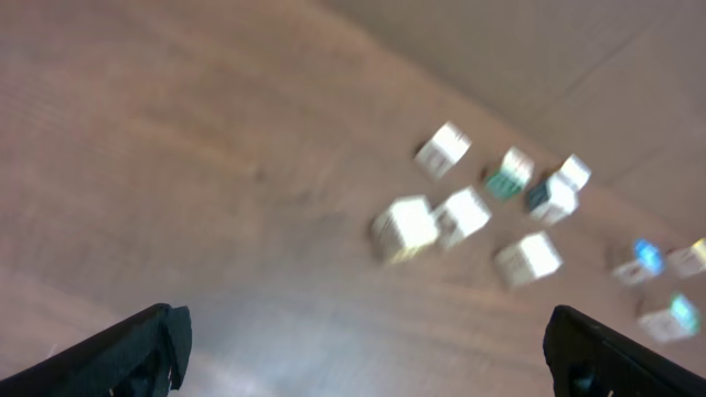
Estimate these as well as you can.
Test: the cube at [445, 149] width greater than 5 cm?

No

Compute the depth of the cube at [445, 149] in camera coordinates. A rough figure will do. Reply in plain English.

The camera sees the cube at [445, 149] at a depth of 31 cm.

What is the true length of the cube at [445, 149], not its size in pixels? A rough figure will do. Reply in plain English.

Judging from the image, the cube at [445, 149] is about 5 cm long.

